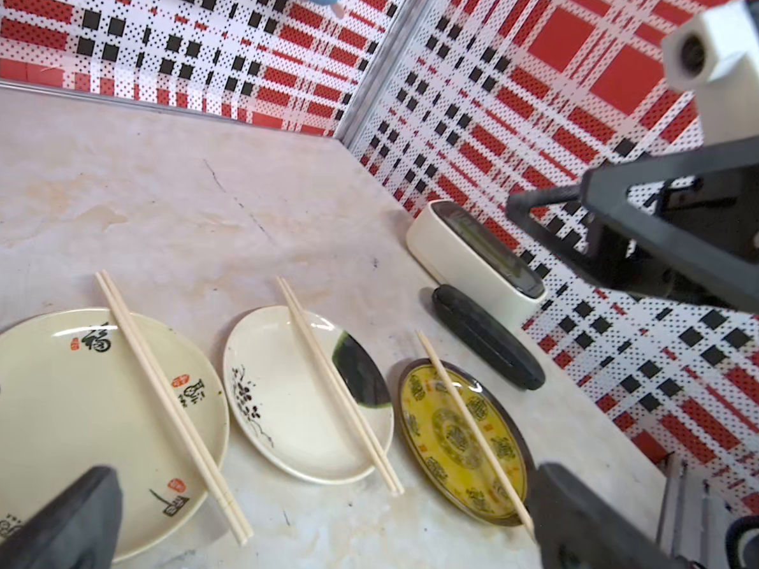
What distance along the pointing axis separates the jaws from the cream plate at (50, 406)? about 4.8 in
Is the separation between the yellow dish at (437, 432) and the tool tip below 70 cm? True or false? true
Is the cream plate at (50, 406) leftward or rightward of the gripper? left
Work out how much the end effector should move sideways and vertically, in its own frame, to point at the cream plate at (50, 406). left 6.3 in, down 4.1 in
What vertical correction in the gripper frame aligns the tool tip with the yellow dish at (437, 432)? down 9.1 in
